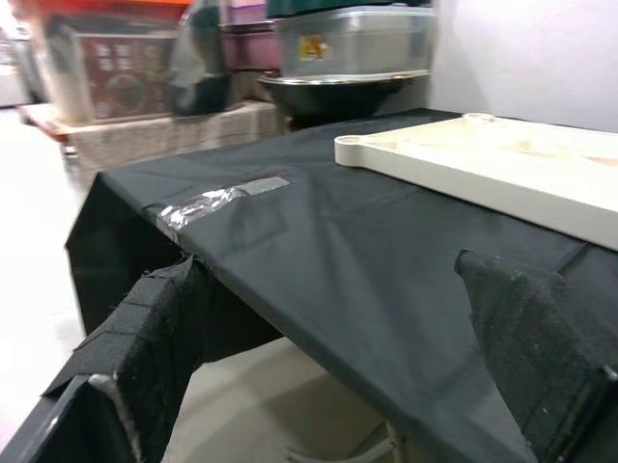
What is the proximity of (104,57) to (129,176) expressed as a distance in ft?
1.64

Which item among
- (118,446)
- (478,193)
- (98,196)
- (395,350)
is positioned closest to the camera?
(118,446)

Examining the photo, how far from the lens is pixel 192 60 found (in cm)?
101.5

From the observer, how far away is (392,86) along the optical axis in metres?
0.92

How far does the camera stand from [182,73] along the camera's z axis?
3.273 ft

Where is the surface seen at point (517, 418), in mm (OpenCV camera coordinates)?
(41, 38, 78)

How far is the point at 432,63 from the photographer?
1.01 meters

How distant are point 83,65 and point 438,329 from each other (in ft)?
3.19

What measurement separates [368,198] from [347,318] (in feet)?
0.72

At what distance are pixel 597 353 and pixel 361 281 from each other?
26.4 centimetres

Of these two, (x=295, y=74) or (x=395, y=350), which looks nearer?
(x=395, y=350)

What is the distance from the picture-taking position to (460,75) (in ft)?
3.17

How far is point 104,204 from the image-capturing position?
610mm

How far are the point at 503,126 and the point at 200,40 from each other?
0.78 metres

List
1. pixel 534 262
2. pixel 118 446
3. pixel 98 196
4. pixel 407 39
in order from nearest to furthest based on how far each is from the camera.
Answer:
1. pixel 118 446
2. pixel 534 262
3. pixel 98 196
4. pixel 407 39

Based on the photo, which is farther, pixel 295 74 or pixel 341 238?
pixel 295 74

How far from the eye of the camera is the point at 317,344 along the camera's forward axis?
0.866 feet

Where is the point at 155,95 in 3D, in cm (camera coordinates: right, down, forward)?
(-39.2, -34.0, 99.3)

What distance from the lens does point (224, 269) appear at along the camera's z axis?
35.0cm

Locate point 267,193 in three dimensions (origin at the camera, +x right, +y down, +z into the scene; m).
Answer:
(-0.054, -0.046, 0.493)

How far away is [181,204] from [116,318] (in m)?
0.42

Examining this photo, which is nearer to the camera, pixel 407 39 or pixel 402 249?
pixel 402 249

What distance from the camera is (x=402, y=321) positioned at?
0.918 ft
